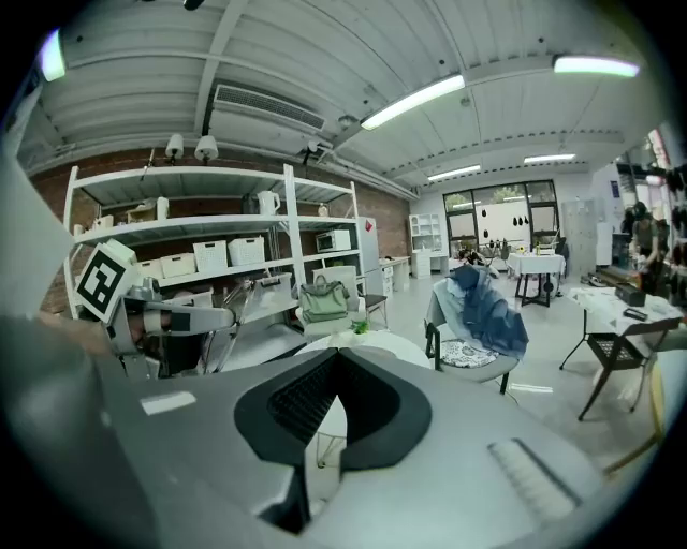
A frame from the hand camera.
Q1. in the picture how much farther away point x=470, y=220 is than point x=395, y=131
Options: 6.0 feet | 10.7 feet
A1. 6.0 feet

Q2. in the picture how much farther away point x=477, y=182 is than point x=464, y=151
Options: 3.6 feet | 1.9 feet
A2. 3.6 feet

Q3. in the picture how much farther away point x=281, y=171 is than point x=291, y=293
Options: 1.1 feet | 0.6 feet | 2.0 feet | 3.6 feet
A3. 2.0 feet

